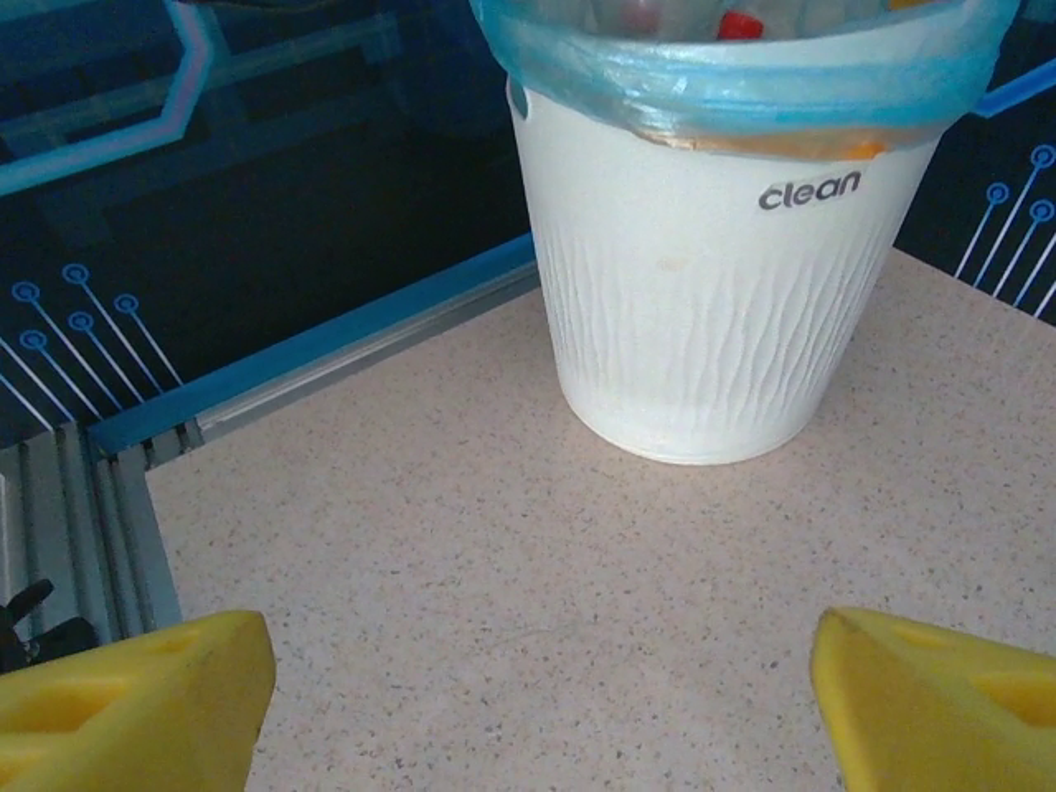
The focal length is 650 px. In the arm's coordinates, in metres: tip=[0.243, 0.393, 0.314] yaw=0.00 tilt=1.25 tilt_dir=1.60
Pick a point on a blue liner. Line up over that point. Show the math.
Blue liner: at (743, 83)
Spot straight below the gripper: below the picture
Error right in the picture ≈ 0.083 m
Error up in the picture ≈ 0.234 m
Picture right, in the arm's axes = (cos(yaw), sin(yaw)) = (cos(0.00), sin(0.00)) = (1.000, 0.000)
Picture up, in the arm's axes = (-sin(yaw), cos(yaw)) = (0.000, 1.000)
Move = error right × picture right + error up × picture up = 0.083 × (1.000, 0.000) + 0.234 × (0.000, 1.000) = (0.083, 0.234) m
Target = tip + move = (0.243, 0.393) + (0.083, 0.234) = (0.326, 0.627) m
Distance to move = √(0.083² + 0.234²) = 0.248 m
Already lined up (within 0.02 m)? 0.248 ≥ 0.02, so no
